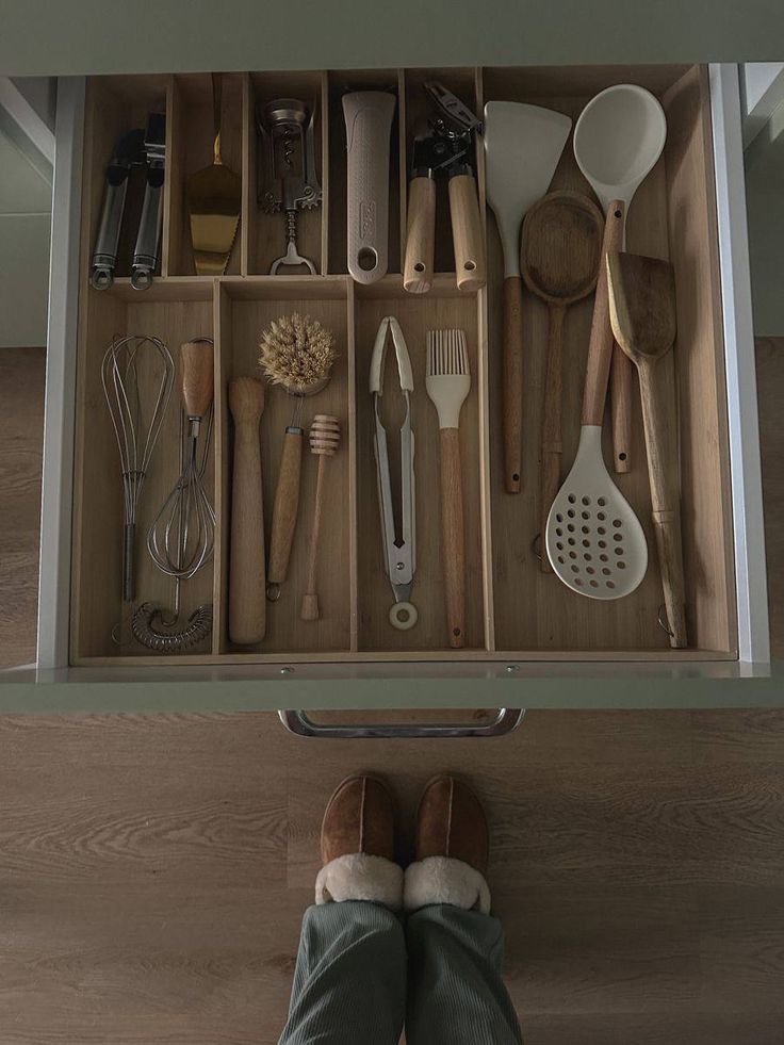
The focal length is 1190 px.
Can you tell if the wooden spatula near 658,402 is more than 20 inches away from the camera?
Yes.
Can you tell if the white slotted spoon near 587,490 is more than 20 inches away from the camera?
Yes.
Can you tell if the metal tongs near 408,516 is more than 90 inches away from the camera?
No.
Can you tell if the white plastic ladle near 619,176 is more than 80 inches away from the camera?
No.
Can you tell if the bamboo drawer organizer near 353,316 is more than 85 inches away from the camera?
No.
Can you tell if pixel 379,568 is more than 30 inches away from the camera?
Yes.
